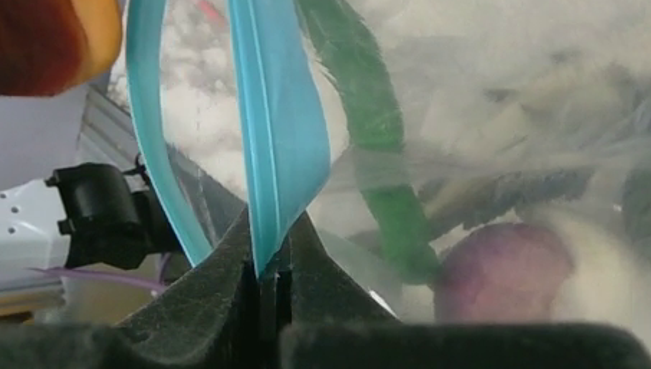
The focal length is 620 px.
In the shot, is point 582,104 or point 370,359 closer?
point 370,359

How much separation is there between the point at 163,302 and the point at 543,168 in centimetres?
28.4

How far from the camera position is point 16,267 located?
1.676 ft

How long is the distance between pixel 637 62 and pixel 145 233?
0.42m

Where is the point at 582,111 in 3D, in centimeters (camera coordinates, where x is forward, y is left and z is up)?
(33.2, -13.6, 3.9)

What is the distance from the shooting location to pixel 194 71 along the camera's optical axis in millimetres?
633

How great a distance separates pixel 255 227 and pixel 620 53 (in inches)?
11.35

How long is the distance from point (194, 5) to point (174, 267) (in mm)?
277

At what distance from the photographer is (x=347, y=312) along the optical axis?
0.271 feet

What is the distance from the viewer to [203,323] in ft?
0.26

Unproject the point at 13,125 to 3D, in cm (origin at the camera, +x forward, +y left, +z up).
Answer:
(75.9, 39.0, 7.4)

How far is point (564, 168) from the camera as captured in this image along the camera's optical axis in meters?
0.34

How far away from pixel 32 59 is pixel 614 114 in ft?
0.94

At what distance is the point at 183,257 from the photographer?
0.65 metres

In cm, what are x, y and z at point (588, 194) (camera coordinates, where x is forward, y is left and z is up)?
(34.0, -14.1, -0.5)

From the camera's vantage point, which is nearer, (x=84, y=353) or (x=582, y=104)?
(x=84, y=353)

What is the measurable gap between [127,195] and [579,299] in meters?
0.39

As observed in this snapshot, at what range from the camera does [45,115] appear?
78.5 centimetres

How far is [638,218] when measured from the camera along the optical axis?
0.34 metres

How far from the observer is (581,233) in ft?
1.12
